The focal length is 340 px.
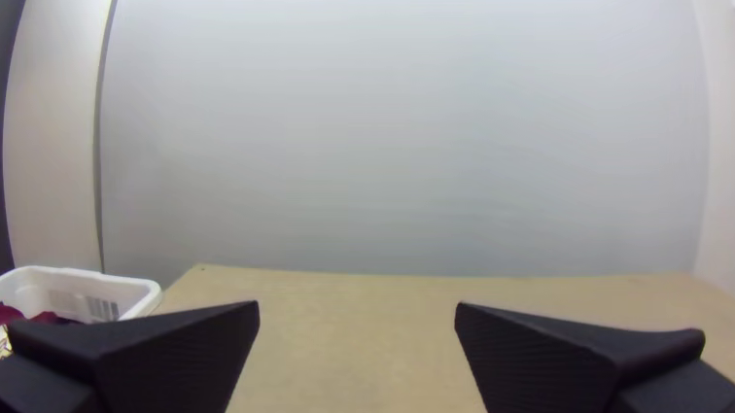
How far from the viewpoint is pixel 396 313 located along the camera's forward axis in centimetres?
36.9

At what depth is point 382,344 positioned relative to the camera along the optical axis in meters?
0.305

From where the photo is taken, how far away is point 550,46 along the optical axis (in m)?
0.621

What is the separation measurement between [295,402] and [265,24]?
65.4 centimetres

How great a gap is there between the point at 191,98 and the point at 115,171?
0.878 ft

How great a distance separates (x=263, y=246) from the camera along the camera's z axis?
0.677 m

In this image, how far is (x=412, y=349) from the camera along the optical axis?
29.9 cm

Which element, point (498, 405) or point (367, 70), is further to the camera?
point (367, 70)

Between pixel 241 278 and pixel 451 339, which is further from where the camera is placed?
pixel 241 278

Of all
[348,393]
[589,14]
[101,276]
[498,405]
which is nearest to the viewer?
[498,405]

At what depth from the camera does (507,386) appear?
7.3 cm

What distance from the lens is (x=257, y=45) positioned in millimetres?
595

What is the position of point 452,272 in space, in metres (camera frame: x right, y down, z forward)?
(0.188, 0.144, 0.713)

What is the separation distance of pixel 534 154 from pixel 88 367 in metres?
0.771

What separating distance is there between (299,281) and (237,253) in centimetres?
31.2

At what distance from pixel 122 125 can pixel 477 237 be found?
84.6 centimetres

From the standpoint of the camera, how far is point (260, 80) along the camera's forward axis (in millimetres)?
611

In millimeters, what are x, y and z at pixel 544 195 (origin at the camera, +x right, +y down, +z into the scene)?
(405, -29, 692)

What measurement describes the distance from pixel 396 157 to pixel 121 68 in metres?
0.673

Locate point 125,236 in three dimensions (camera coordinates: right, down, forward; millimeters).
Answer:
(-585, 65, 659)

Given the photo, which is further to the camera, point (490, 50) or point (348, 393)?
point (490, 50)

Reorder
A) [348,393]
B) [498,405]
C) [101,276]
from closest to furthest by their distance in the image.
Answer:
1. [498,405]
2. [348,393]
3. [101,276]

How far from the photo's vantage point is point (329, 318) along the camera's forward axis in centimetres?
34.4
